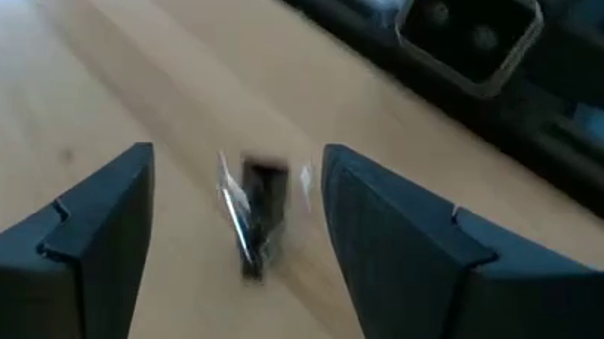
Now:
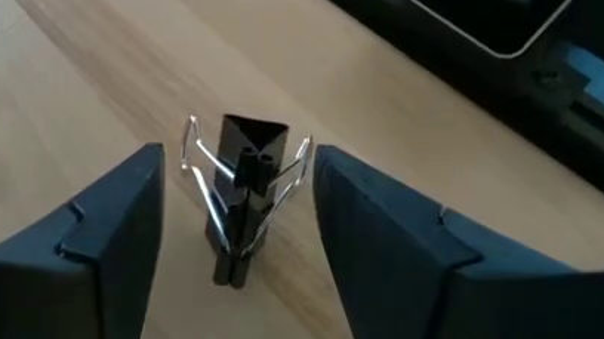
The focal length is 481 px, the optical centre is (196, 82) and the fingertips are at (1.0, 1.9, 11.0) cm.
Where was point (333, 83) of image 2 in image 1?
[342, 118]
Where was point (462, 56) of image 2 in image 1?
[454, 88]
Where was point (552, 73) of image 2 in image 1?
[523, 99]
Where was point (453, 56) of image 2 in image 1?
[445, 89]
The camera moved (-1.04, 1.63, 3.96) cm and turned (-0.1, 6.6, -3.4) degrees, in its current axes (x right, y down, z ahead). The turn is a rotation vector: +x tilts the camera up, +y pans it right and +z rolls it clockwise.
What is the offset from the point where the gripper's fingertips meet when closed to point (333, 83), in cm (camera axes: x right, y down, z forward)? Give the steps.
In image 1: (342, 118)
Lens distortion: small
Corrected for the turn = (342, 118) rotated by (0.1, -6.6, 3.4) degrees = (281, 123)
Shift in x = 281 - 333 = -52 px
Pixels from centre = 281 - 196 = 85 px
Depth = (focal length * move right - pixels from centre * move ahead) / shift = (481 * (-1.04) - 85 * 3.96) / (-52) = (-500.24 - 336.6) / (-52) = -836.84 / (-52) = 16.1 cm
Right of the camera = (x - centre x) * depth / focal length = (333 - 196) * 16.1 / 481 = 4.6 cm
Down from the camera = (y - centre y) * depth / focal length = (83 - 82) * 16.1 / 481 = 0.0 cm
Offset = (right, down, depth) - fingertips = (4.6, 0.0, 16.1) - (1.0, 1.9, 11.0) = (3.6, -1.9, 5.1) cm
If I closed now, would that point be between the fingertips? no
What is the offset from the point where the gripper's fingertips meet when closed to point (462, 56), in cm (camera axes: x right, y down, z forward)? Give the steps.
In image 1: (454, 88)
Lens distortion: small
Corrected for the turn = (454, 88) rotated by (0.1, -6.6, 3.4) degrees = (386, 100)
Shift in x = 386 - 462 = -76 px
Pixels from centre = 386 - 196 = 190 px
Depth = (focal length * move right - pixels from centre * move ahead) / shift = (481 * (-1.04) - 190 * 3.96) / (-76) = (-500.24 - 752.4) / (-76) = -1252.64 / (-76) = 16.5 cm
Right of the camera = (x - centre x) * depth / focal length = (462 - 196) * 16.5 / 481 = 9.1 cm
Down from the camera = (y - centre y) * depth / focal length = (56 - 82) * 16.5 / 481 = -0.9 cm
Offset = (right, down, depth) - fingertips = (9.1, -0.9, 16.5) - (1.0, 1.9, 11.0) = (8.1, -2.8, 5.5) cm
If I closed now, would that point be between the fingertips? no
